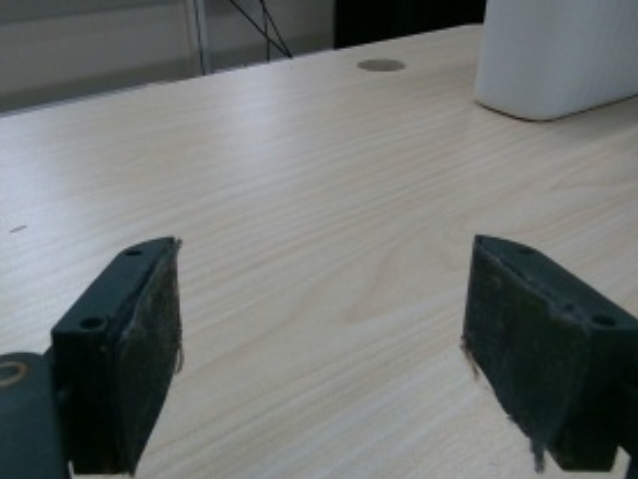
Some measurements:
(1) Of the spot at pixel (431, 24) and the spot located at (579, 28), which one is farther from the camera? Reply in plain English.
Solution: The spot at pixel (431, 24), I'd say.
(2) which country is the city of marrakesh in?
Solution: marrakesh is in morocco.
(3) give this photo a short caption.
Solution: open gripper over a pale wood-grain table
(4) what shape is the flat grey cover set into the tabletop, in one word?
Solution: round
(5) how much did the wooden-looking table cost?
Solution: i can't tell what the table cost from a photo.
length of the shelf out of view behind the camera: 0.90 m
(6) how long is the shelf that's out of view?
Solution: the shelf is 0.90 m long.
